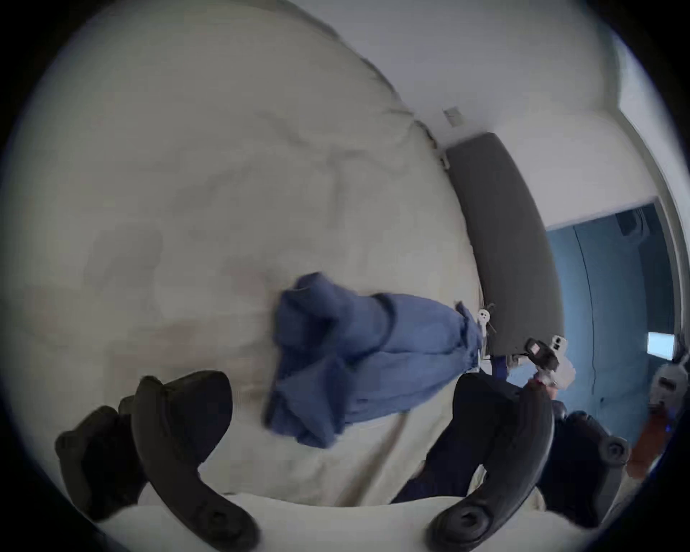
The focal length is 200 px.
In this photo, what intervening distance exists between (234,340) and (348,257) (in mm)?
140

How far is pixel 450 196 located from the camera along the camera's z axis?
860 millimetres

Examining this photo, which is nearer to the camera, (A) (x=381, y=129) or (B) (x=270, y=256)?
(B) (x=270, y=256)

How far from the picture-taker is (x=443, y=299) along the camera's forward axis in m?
0.43

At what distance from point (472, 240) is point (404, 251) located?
41.98 inches

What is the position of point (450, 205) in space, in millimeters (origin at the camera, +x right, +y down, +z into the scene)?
(463, -313, 791)

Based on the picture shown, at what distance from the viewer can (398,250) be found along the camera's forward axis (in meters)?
0.31

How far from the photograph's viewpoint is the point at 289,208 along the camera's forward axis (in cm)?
17.2

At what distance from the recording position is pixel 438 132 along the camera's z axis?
109.9cm

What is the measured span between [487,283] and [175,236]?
1.30 m

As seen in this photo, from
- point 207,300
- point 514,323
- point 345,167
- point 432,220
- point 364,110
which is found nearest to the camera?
point 207,300

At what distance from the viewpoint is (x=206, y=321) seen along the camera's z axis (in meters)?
0.11

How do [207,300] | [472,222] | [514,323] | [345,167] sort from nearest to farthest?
1. [207,300]
2. [345,167]
3. [514,323]
4. [472,222]

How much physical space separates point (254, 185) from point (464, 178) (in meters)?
1.52

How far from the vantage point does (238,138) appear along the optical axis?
0.462 ft

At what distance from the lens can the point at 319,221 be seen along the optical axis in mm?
196

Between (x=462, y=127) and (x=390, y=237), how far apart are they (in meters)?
1.43

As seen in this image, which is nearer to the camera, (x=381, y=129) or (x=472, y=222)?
(x=381, y=129)

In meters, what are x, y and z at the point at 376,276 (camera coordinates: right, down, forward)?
(0.038, 0.000, 0.249)

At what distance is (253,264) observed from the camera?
0.14m

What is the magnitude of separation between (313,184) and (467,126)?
1516mm

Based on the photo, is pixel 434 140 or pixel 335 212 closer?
pixel 335 212

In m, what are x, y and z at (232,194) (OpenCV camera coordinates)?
(-0.086, -0.063, 0.133)
